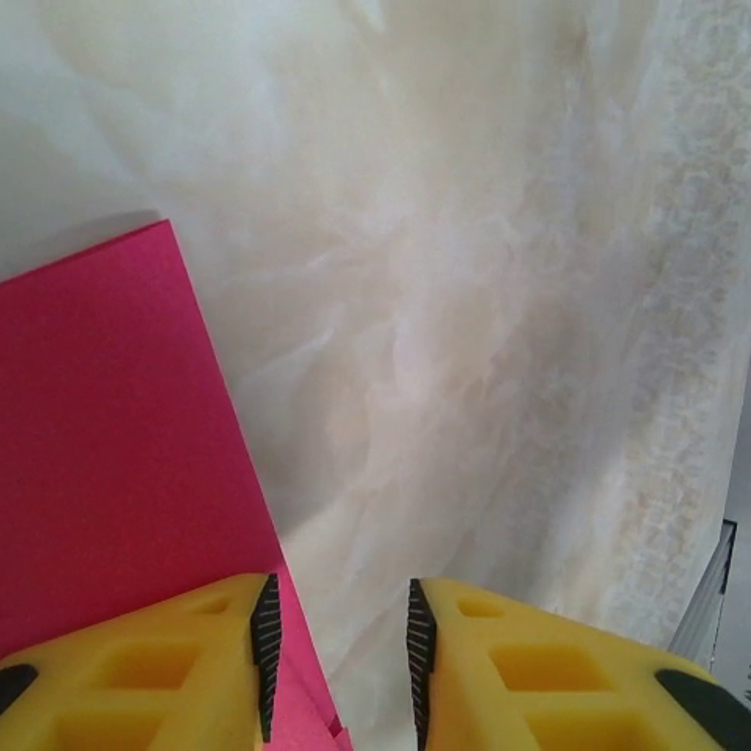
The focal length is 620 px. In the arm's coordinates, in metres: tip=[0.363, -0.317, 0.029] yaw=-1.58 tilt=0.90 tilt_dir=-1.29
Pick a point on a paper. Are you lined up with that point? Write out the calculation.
Paper: pixel (52, 476)
Where the gripper would land, going straight down: (281, 575)
Gap right in the picture: about -0.035 m
Gap up in the picture: about 0.029 m
Picture right, in the arm's axes = (cos(yaw), sin(yaw)) = (cos(-1.58), sin(-1.58)) = (-0.009, -1.000)
Picture up, in the arm's axes = (-sin(yaw), cos(yaw)) = (1.000, -0.009)
Move = gap right * picture right + gap up * picture up = -0.035 * (-0.009, -1.000) + 0.029 * (1.000, -0.009) = (0.029, 0.035) m
Target = tip + move = (0.363, -0.317) + (0.029, 0.035) = (0.392, -0.282) m
Length of the move = sqrt(0.029^2 + 0.035^2) = 0.045 m
Lined up (within 0.02 m)? 0.045 >= 0.02, so no
